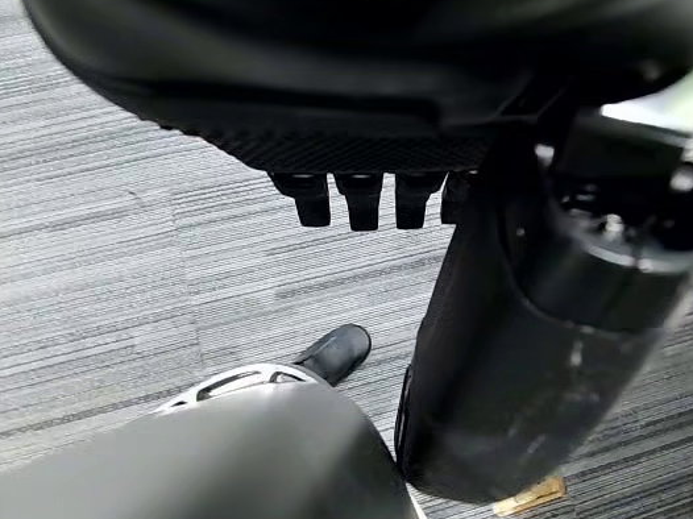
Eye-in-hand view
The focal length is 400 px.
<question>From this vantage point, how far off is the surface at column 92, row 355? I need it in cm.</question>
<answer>Around 61 cm</answer>
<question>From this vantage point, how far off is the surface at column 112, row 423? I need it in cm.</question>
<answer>Around 59 cm</answer>
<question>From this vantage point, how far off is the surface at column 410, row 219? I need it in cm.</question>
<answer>Around 15 cm</answer>
